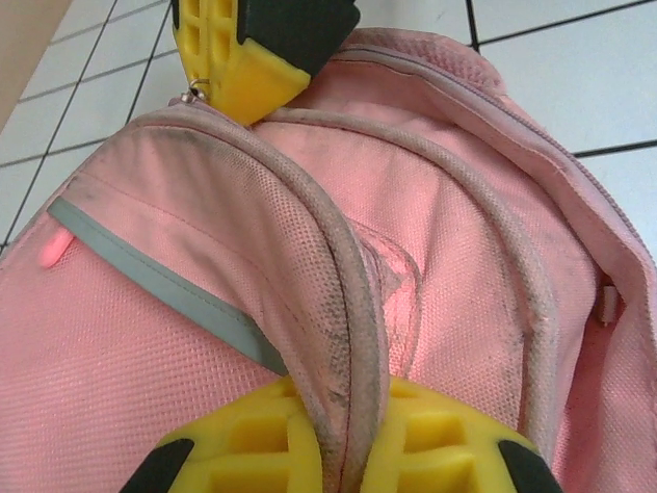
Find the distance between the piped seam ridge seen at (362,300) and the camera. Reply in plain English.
73 millimeters, roughly.
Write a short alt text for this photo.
Yellow and black gripper fingers hold the edge of a worn pink backpack on a white tiled floor.
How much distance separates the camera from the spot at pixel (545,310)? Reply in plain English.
90 millimeters from the camera.
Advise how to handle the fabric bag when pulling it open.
Grip the fabric edge firmly but gently, and pull slowly so the zipper and seams aren't strained.
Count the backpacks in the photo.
One backpack
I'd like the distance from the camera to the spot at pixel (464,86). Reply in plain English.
Roughly 132 millimeters from the viewpoint.
